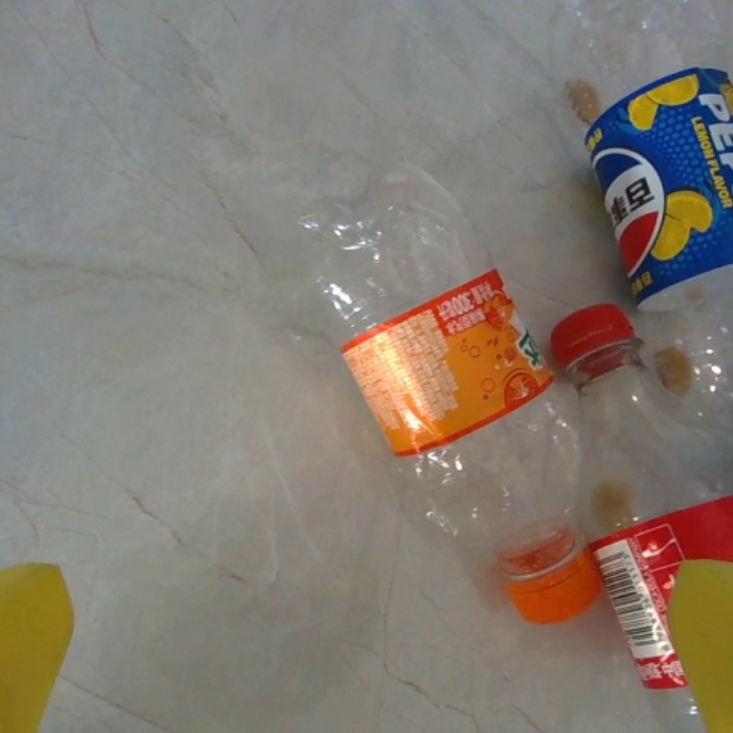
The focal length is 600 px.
[INFO] required jaw opening for the orange-label bottle at x=455, y=362 (centimeters): 5.5
[INFO] distance camera to the orange-label bottle at x=455, y=362 (centimeters): 17.8
[INFO] the red-capped bottle at x=672, y=489 distance to camera (centimeters): 22.9
